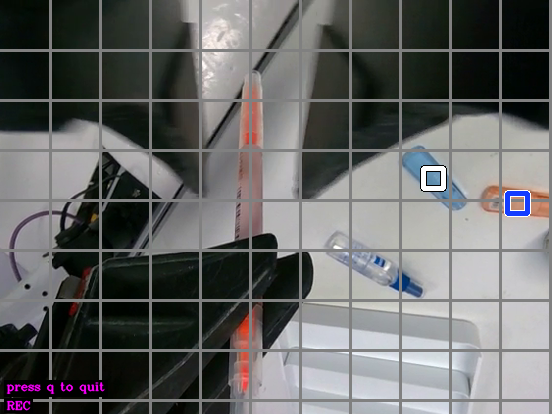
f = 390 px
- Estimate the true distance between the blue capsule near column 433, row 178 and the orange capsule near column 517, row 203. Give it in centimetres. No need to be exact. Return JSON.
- {"answer_cm": 8}
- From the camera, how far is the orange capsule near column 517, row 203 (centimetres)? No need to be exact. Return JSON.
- {"answer_cm": 39}
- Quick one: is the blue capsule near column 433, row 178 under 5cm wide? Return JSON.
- {"answer": true}
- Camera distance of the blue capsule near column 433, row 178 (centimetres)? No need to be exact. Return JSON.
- {"answer_cm": 41}
